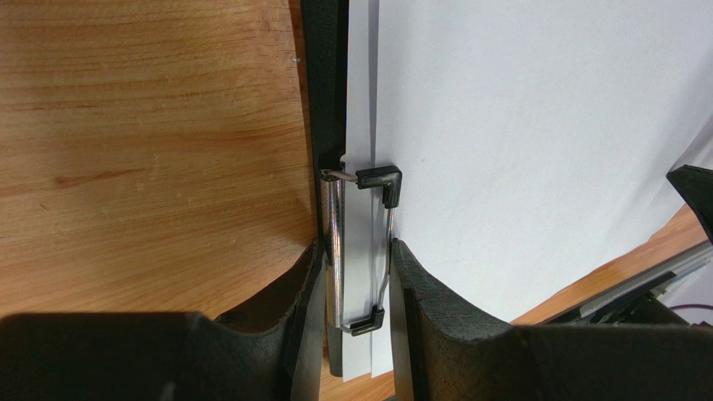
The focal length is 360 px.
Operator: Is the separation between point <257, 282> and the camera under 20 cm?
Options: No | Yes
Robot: Yes
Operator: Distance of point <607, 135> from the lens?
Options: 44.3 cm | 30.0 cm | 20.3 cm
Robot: 20.3 cm
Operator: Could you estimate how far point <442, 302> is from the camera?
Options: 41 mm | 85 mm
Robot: 85 mm
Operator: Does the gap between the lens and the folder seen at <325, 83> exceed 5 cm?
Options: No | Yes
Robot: Yes
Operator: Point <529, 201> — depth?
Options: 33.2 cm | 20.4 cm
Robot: 20.4 cm
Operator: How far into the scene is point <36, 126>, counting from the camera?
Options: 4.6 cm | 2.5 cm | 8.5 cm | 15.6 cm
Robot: 8.5 cm
